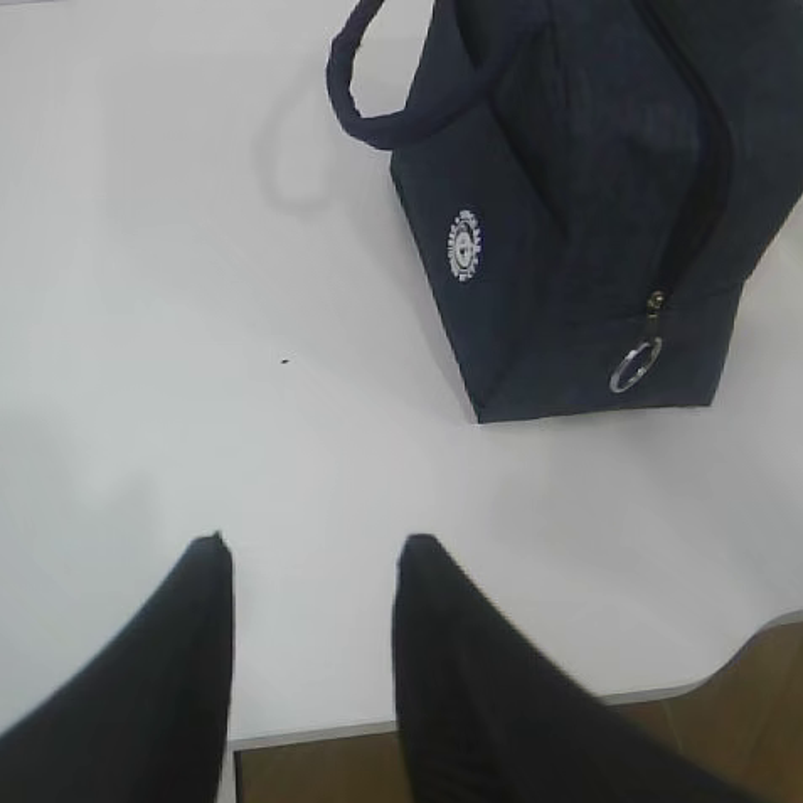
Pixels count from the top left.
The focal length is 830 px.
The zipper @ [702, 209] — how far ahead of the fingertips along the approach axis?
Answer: 0.204 meters
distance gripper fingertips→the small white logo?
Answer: 0.302 meters
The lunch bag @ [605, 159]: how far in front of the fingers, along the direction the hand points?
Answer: 0.200 meters
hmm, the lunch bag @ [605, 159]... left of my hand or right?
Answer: right
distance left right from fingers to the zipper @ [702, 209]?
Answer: right by 0.142 meters
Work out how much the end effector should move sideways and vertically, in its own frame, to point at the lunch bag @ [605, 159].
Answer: right by 0.103 meters, then up by 0.042 meters
